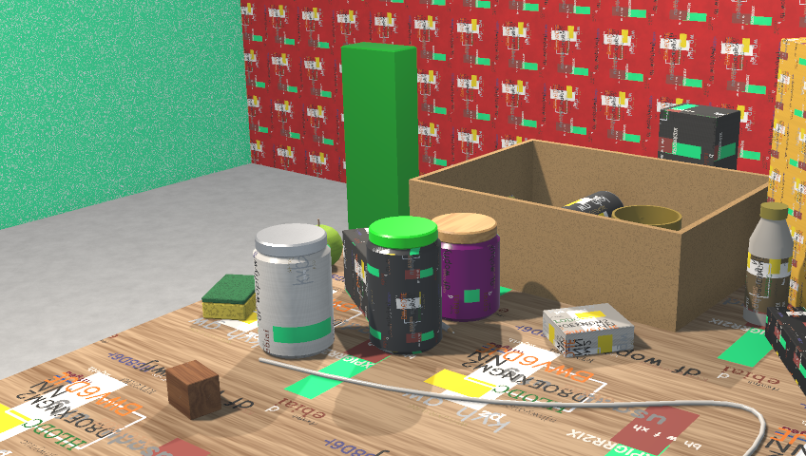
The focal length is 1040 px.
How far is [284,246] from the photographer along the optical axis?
1.112m

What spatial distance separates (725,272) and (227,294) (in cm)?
61.5

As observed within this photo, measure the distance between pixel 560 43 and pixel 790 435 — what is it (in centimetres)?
301.9

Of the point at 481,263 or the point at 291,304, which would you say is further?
the point at 481,263

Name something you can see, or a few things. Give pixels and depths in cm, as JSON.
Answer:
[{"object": "box", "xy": [587, 330], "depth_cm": 113.8}, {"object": "block", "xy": [193, 389], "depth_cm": 101.6}]

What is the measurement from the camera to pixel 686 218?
58.16 inches

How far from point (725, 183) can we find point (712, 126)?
0.097 m

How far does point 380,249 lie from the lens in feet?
3.694

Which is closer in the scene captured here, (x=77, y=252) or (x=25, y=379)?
(x=25, y=379)

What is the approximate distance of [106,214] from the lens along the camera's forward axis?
14.425 feet

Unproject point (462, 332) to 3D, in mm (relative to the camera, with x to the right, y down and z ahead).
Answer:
(69, 123, 1211)

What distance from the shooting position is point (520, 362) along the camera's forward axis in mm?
1132

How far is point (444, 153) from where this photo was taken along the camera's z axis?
14.267ft

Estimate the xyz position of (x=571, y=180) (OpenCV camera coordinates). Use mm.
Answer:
(259, -72, 1588)

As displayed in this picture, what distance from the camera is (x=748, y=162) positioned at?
3.483 meters

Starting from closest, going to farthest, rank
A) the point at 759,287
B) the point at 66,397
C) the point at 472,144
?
the point at 66,397 → the point at 759,287 → the point at 472,144

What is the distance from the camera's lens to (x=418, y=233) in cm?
112.2

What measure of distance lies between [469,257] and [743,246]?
0.369m
